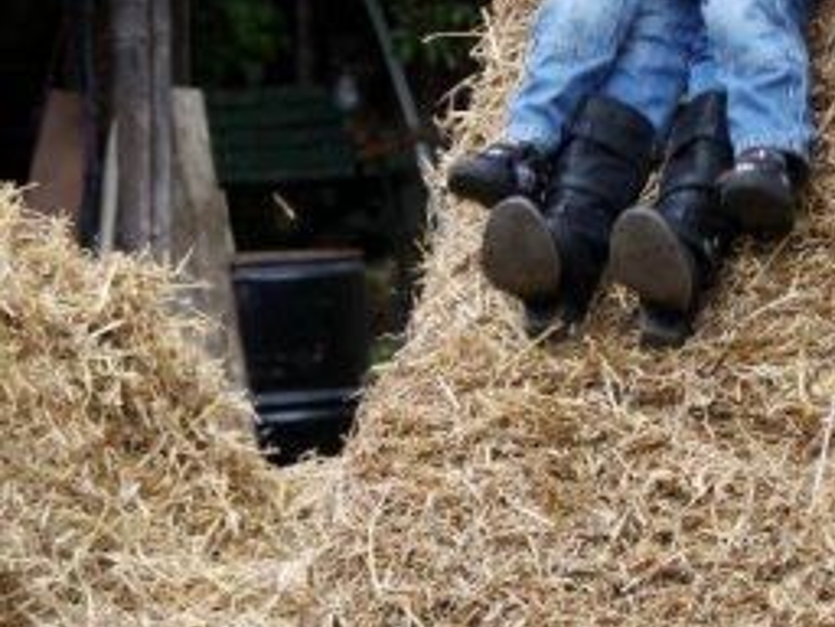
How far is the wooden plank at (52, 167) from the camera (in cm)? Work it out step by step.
Endpoints: (67, 91), (50, 216)
Physical size: about 32.2 cm
Size in pixels = sqrt((67 - 50)^2 + (216 - 91)^2) = 126 px
Focal length: about 8380 px
Depth = focal length * physical size / size in pixels = 8380 * 32.2 / 126 = 2141.6 cm
